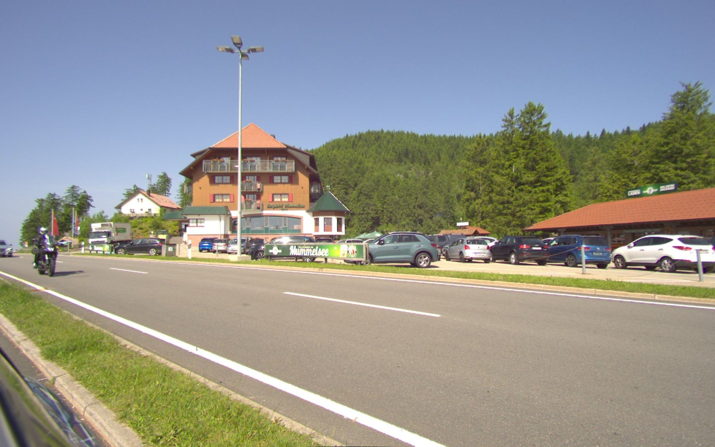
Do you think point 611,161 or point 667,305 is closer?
point 667,305

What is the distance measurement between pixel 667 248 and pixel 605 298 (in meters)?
12.3

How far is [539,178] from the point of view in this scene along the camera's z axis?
5312 cm

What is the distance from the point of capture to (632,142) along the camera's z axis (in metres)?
57.3

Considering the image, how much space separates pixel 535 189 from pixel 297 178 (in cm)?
3487

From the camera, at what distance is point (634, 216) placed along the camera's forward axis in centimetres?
3495

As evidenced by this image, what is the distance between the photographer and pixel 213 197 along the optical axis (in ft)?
192

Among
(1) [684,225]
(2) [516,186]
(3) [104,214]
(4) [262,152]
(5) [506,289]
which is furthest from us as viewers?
(3) [104,214]

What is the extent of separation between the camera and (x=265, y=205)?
5851cm

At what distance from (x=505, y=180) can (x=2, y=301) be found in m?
55.3

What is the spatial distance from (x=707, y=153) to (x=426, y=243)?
179 ft

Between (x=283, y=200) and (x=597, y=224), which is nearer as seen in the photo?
(x=597, y=224)

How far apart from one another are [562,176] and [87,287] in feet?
192

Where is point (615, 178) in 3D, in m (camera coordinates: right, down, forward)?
(39.36, -6.29, 55.64)

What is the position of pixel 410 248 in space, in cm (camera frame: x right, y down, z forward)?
(250, 110, 1591)

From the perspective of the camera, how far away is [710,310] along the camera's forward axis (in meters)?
6.22

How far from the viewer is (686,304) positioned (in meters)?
6.71

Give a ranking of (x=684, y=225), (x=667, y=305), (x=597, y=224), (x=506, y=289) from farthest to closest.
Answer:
1. (x=597, y=224)
2. (x=684, y=225)
3. (x=506, y=289)
4. (x=667, y=305)

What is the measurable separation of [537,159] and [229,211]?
46.0 m

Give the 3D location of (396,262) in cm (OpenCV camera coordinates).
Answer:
(189, 165, 1584)

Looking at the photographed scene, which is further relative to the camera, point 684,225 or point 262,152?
point 262,152

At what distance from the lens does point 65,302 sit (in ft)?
26.4

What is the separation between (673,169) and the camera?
51339 mm
